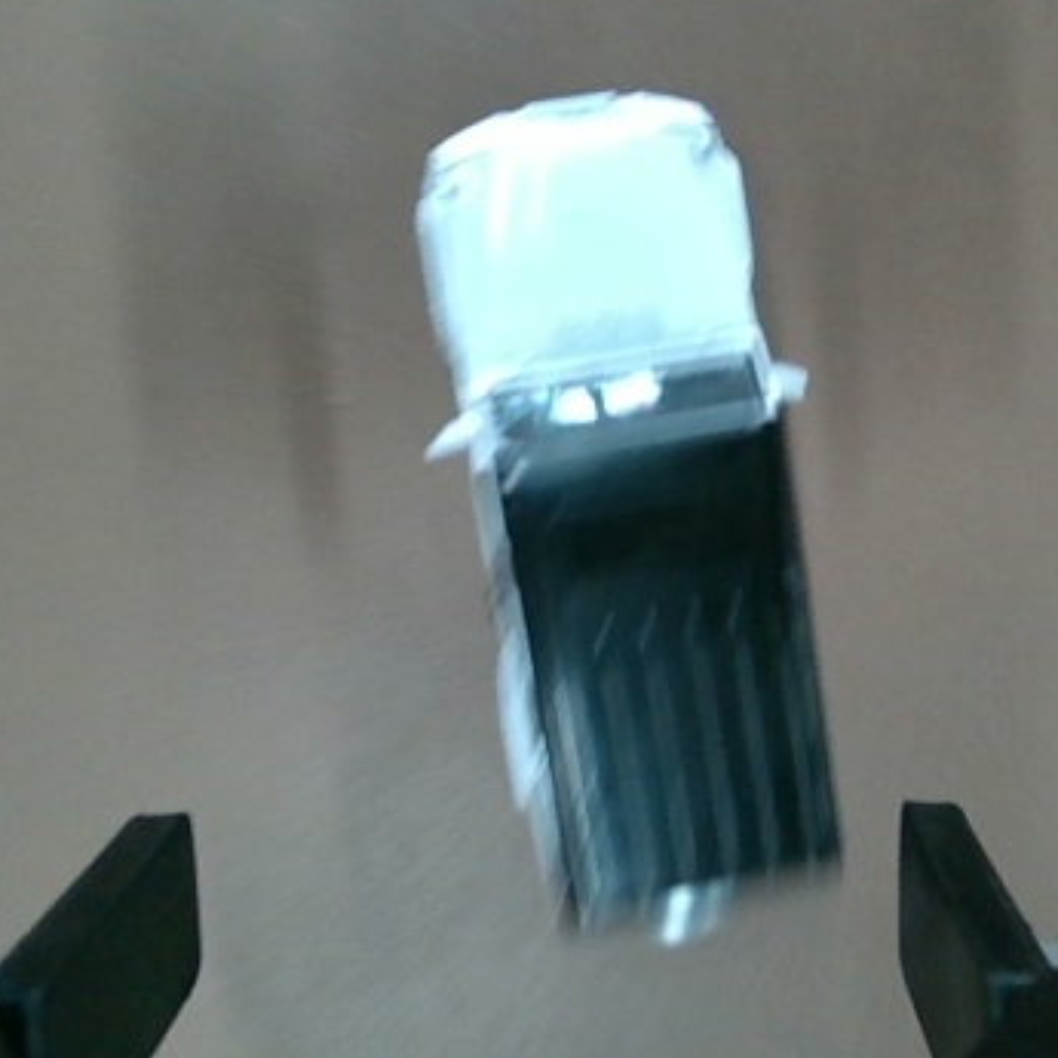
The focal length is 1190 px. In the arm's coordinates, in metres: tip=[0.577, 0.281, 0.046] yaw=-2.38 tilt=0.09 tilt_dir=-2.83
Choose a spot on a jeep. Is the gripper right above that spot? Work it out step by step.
Jeep: at (621, 525)
Going straight down, the gripper lands at: (554, 833)
Gap right in the image ≈ 0.009 m
Gap up in the image ≈ 0.048 m
Image right, in the arm's axes = (cos(yaw), sin(yaw)) = (cos(-2.38), sin(-2.38)) = (-0.724, -0.690)
Image up, in the arm's axes = (-sin(yaw), cos(yaw)) = (0.690, -0.724)
Move = gap right × image right + gap up × image up = 0.009 × (-0.724, -0.690) + 0.048 × (0.690, -0.724) = (0.027, -0.041) m
Target = tip + move = (0.577, 0.281) + (0.027, -0.041) = (0.604, 0.240) m
Length of the move = √(0.027² + (-0.041)²) = 0.049 m
Lined up (within 0.02 m)? 0.049 ≥ 0.02, so no
